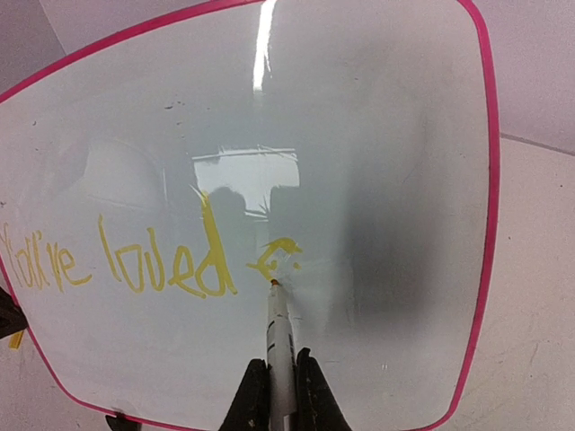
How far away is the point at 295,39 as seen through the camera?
4.85 inches

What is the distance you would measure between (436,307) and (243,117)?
15.5 centimetres

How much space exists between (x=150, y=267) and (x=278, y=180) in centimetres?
9.0

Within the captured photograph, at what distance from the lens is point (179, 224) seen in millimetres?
157

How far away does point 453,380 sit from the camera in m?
0.190

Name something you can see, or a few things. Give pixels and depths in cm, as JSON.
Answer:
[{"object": "white marker", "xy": [278, 332], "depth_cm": 10.8}]

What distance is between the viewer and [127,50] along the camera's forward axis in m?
0.126

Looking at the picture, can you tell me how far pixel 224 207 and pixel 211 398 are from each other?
0.500ft

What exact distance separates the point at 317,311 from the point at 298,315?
1.1 cm

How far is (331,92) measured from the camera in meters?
0.131

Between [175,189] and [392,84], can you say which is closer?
[392,84]

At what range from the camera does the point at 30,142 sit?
0.144 m

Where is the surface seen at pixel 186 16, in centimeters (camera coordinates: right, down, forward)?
(-4.5, -9.4, 12.0)

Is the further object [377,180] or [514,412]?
[514,412]

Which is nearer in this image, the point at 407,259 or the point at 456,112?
the point at 456,112

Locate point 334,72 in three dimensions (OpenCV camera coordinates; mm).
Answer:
(24, -65, 128)

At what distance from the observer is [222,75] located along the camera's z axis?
0.428 ft

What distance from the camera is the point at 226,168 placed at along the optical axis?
0.478ft
